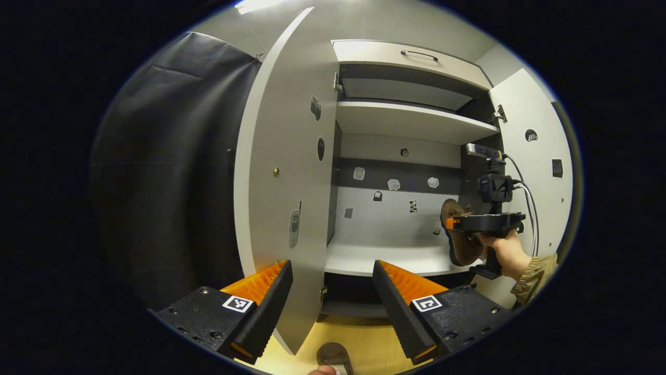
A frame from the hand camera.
Between the spot at (x=425, y=88) and the spot at (x=307, y=264), the one closer to the camera is the spot at (x=307, y=264).
The depth of the spot at (x=298, y=171) exceeds that of the spot at (x=273, y=97) by 7cm.
Seen from the camera, the spot at (x=208, y=140) lies at a depth of 46cm.
The spot at (x=413, y=212) sits 57cm from the camera.
Taking depth into account, the spot at (x=425, y=88) and the spot at (x=278, y=72) are 52cm apart.
The Euclidean distance from the spot at (x=298, y=171) to the spot at (x=307, y=264) measures 15cm.
